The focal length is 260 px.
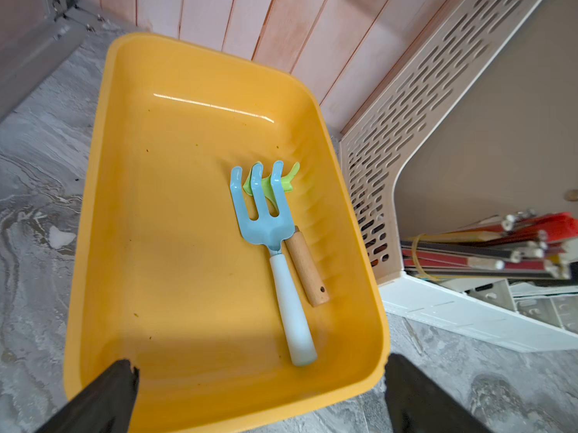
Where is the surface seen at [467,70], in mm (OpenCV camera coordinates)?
(164, -128, 268)

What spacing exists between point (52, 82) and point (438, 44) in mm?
439

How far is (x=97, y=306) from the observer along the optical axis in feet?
0.56

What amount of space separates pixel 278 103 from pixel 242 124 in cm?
5.8

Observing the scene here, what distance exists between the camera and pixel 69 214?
220mm

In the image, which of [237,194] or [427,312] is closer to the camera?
[237,194]

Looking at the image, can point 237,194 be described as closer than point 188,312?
No

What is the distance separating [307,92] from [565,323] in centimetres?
45.4

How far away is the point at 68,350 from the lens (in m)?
0.13

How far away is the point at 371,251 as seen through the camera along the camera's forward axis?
0.31 metres

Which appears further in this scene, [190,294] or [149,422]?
[190,294]

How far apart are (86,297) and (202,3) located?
402 millimetres

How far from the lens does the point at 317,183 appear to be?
0.33m

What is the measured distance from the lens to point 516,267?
18.6cm

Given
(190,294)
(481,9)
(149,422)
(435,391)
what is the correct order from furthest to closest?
(481,9) > (190,294) > (149,422) > (435,391)

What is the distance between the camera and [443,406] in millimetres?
72

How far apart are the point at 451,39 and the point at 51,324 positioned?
0.45m

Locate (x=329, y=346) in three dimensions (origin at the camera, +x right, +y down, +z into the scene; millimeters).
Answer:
(39, 125, 272)

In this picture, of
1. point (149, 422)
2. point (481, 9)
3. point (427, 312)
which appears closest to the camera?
point (149, 422)

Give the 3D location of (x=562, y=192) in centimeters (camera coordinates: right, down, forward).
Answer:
(19.2, -1.6, 21.0)

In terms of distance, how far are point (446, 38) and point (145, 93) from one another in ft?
1.13

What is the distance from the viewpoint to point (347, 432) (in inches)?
10.09

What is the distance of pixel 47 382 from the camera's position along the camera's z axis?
168mm
